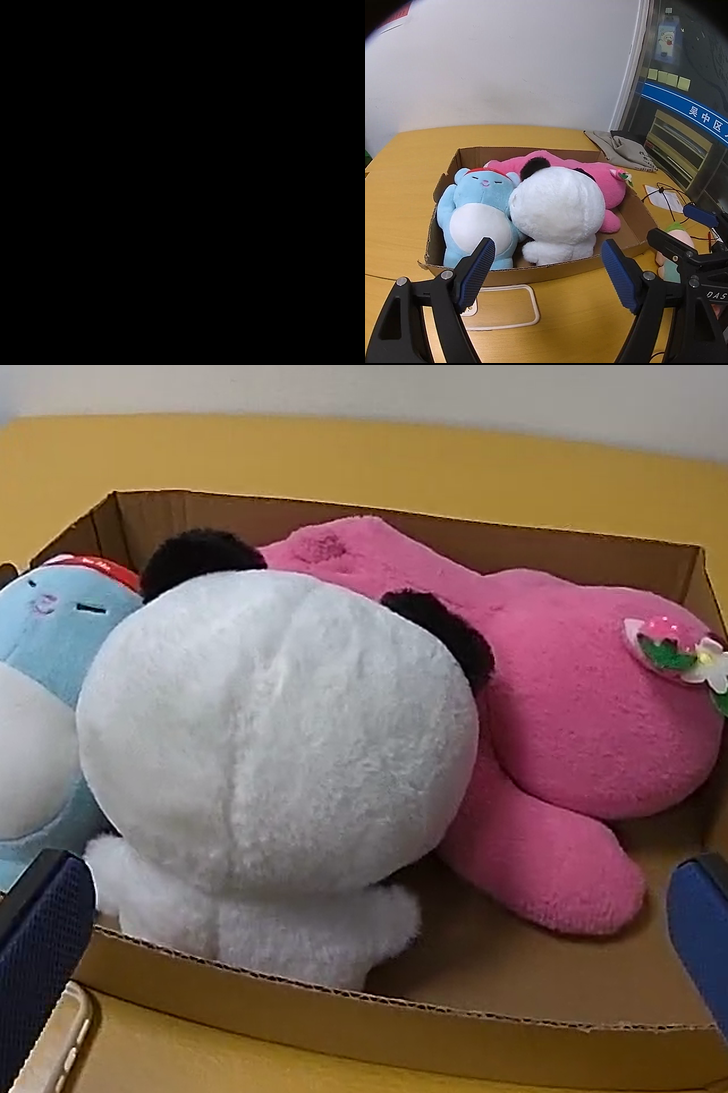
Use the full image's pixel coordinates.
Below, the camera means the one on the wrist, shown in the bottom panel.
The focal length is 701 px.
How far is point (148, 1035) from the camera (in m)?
0.257
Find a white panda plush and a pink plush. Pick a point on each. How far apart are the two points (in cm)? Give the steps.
White panda plush: pixel (276, 767), depth ≈ 21.2 cm
Pink plush: pixel (572, 710), depth ≈ 29.6 cm
Offset across the image ≈ 11.6 cm
Depth offset = 29.6 − 21.2 = 8.4 cm
Straight-line distance = √(offset across the image² + depth offset²) = √(11.6² + 8.4²) = 14.3 cm
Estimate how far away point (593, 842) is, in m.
0.296
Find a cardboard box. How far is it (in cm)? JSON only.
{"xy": [390, 1016], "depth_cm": 20.6}
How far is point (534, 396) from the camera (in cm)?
84.1
